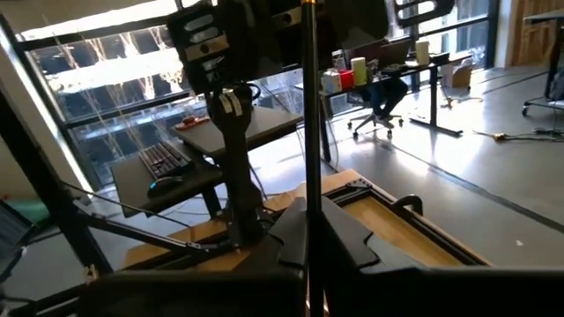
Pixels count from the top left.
Query: Let me know the depth of the spot at (x=388, y=53). Answer in metres. A rough figure will do.
Result: 2.7m.
Query: Depth estimate for the spot at (x=85, y=83), please. Answer in metres. A rough figure will do.
Result: 3.1m.
Query: What is the distance between the camera and the spot at (x=501, y=22) (metres)? A rough figure will do.
Result: 4.4m.
Query: What's the distance to the spot at (x=152, y=240) from the camera position (metres)? A rough figure will do.
Result: 0.7m.
Query: How far off is the spot at (x=79, y=88) from whoever took this picture (metres)? A rough figure will do.
Result: 3.1m.
